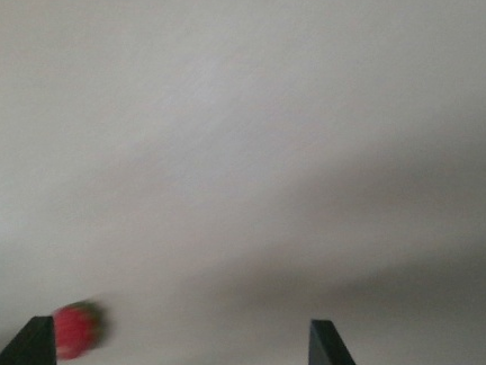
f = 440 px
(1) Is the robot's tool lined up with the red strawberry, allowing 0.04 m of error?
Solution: no
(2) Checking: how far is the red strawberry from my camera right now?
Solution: 0.272 m
